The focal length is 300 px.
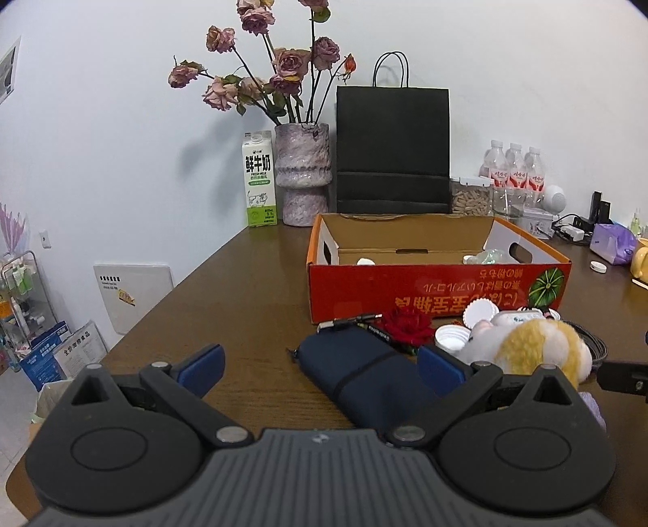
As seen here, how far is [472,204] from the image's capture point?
2.079 ft

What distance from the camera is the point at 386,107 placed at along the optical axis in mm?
583

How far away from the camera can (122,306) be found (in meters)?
1.048

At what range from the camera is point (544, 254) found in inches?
13.42

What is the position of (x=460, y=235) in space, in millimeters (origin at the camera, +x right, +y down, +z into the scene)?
(252, -66, 507)

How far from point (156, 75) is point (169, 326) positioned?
83.2 cm

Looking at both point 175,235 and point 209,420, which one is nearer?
point 209,420

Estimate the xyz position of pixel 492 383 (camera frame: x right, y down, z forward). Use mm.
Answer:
(53, 35, 78)

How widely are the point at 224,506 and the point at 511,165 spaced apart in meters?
0.858

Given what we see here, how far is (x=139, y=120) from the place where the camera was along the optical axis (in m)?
0.753

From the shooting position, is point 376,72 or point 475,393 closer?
point 475,393

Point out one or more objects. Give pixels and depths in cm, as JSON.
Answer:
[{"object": "dark blue pouch", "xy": [365, 377], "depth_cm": 21.2}]

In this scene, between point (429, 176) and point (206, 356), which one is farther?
point (429, 176)

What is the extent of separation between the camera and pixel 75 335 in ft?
3.347

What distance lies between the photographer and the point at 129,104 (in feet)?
2.400

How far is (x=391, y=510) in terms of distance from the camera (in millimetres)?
38

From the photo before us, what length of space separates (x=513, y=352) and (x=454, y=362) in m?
0.066

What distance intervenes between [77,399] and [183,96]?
0.917m
